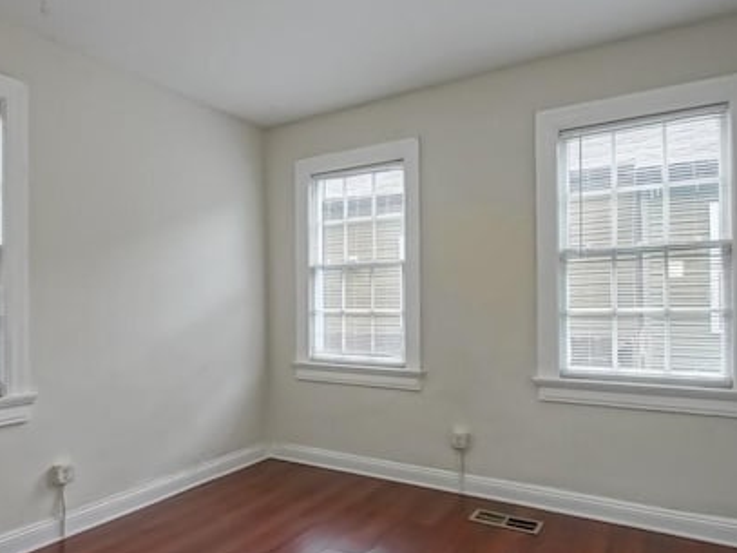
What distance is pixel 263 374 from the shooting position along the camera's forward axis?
14.8ft

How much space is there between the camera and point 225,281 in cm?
415

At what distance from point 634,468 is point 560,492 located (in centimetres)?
44

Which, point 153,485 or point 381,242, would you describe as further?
point 381,242

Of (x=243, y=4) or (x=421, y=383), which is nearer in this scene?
(x=243, y=4)

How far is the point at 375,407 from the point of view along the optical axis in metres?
4.05

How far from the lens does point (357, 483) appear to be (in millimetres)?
3867

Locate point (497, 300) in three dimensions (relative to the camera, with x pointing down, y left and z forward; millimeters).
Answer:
(156, -808, 3665)

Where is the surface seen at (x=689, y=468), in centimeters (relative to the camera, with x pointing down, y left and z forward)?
(103, -170, 313)

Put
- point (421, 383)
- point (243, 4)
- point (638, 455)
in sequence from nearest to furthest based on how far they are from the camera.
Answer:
point (243, 4)
point (638, 455)
point (421, 383)

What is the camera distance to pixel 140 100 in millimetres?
3486

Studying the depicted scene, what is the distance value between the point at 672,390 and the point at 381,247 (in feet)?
6.57

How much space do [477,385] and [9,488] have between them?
278 centimetres

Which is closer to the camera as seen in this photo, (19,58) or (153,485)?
(19,58)

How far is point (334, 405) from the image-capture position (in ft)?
13.8

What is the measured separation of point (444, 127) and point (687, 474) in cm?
249

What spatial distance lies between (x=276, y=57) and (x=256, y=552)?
2.79m

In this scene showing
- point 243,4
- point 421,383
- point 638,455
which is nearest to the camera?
point 243,4

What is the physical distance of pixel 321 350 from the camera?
4366 mm

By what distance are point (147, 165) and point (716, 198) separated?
10.8 feet

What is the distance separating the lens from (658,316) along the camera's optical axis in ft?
10.6

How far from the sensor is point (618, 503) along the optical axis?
326 cm

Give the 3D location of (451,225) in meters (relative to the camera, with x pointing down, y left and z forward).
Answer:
(-0.34, -0.54, 3.83)
